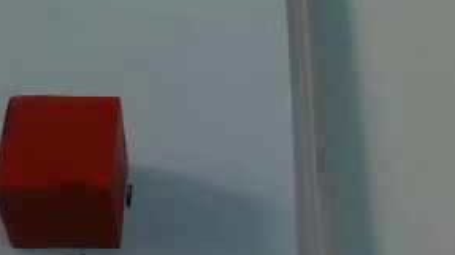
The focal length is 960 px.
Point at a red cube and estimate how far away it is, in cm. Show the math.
Location: (61, 175)
Edge pixels: (60, 97), (60, 247)
Apparent span = 247 - 97 = 150 px
Actual span ≈ 6.7 cm
Depth = focal length × actual span / apparent span = 960 × 6.7 / 150 = 42.9 cm
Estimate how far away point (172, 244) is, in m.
0.432
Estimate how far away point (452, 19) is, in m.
0.527
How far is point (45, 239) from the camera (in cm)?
42.3
